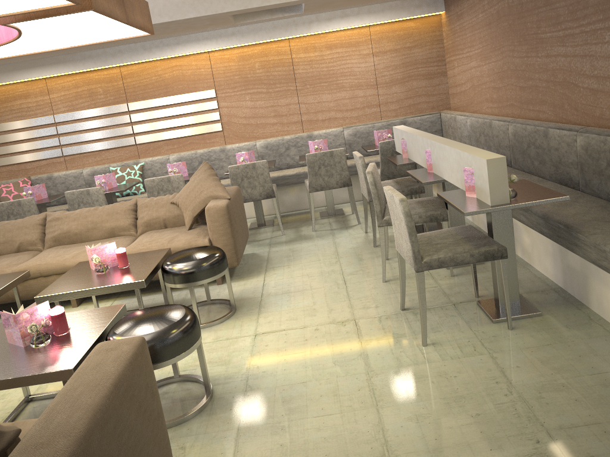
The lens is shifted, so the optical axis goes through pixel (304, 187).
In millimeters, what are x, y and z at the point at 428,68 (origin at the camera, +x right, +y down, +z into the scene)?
(1486, -1432, 6332)

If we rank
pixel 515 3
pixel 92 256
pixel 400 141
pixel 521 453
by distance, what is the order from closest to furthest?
pixel 521 453 → pixel 92 256 → pixel 515 3 → pixel 400 141

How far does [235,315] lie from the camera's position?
341 cm

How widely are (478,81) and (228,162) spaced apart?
2.95 m

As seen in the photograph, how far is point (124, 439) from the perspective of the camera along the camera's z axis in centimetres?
145

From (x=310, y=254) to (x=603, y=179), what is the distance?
225 cm

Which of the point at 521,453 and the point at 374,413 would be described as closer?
the point at 521,453

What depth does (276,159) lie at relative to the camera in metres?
6.32

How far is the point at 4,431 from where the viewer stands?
1.30 m

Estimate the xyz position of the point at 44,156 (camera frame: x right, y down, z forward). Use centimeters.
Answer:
(-318, -37, 643)

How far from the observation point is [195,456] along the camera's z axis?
208 cm

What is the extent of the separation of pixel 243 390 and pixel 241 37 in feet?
14.7

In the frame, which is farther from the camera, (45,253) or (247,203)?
(247,203)

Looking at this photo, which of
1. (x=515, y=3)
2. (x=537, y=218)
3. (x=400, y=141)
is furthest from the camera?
(x=400, y=141)

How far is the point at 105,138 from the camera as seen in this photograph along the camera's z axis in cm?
642

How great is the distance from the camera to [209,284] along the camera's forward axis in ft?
13.3

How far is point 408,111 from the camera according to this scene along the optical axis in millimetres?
6417

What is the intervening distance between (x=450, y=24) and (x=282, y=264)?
3.49 meters

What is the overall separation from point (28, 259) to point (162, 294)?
46.0 inches

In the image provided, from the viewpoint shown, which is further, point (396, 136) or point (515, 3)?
point (396, 136)

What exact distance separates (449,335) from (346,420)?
823 mm

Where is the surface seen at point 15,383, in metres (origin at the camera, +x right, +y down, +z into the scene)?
(-1.15, 0.78, 2.10)

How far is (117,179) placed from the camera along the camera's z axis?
619cm
